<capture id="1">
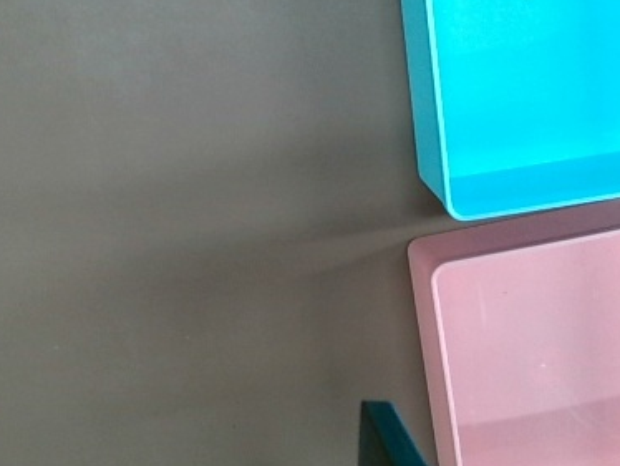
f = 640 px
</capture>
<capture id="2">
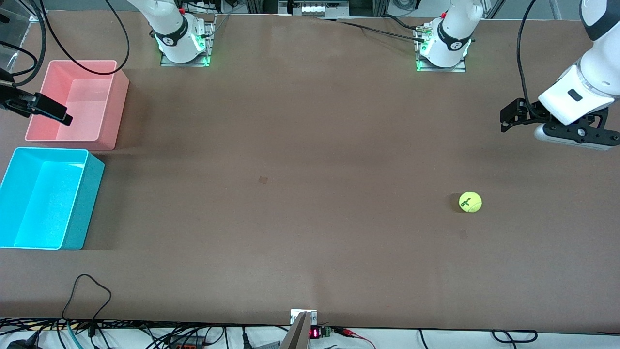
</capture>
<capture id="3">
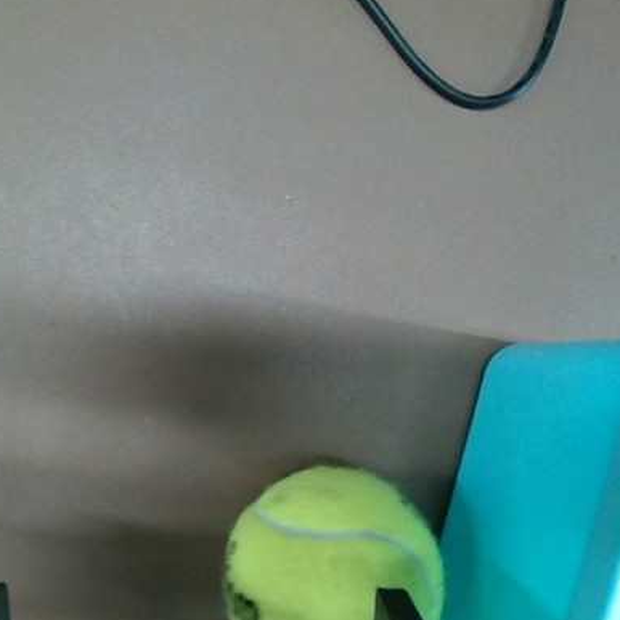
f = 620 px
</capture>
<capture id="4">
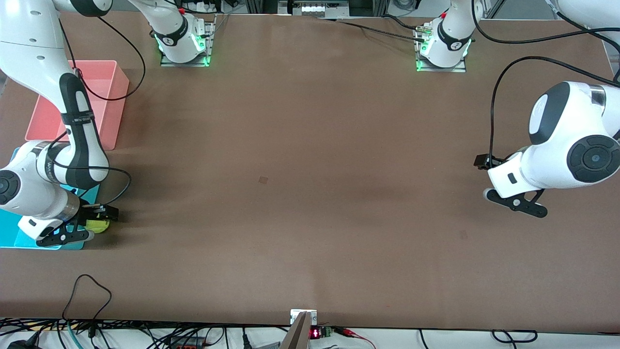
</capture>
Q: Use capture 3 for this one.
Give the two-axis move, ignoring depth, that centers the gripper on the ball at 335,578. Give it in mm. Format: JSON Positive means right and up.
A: {"right_mm": 37, "up_mm": 5}
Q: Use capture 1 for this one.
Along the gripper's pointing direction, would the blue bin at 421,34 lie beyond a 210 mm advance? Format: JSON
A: {"answer": true}
